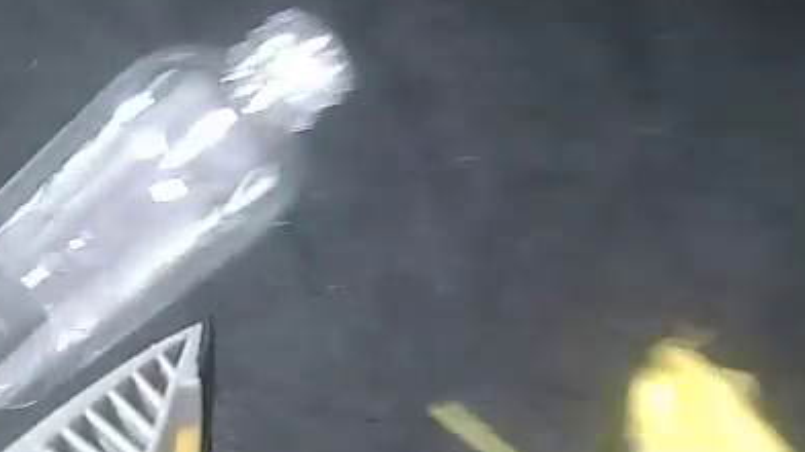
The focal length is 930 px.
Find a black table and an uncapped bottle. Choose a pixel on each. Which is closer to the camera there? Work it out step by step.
Black table: at (664, 52), depth ≈ 17.3 cm
Uncapped bottle: at (118, 206), depth ≈ 22.9 cm
Depths: 17.3 < 22.9
Closer to the camera: black table
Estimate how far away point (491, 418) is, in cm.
21.1
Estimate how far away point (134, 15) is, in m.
0.209
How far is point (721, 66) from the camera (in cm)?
17.0
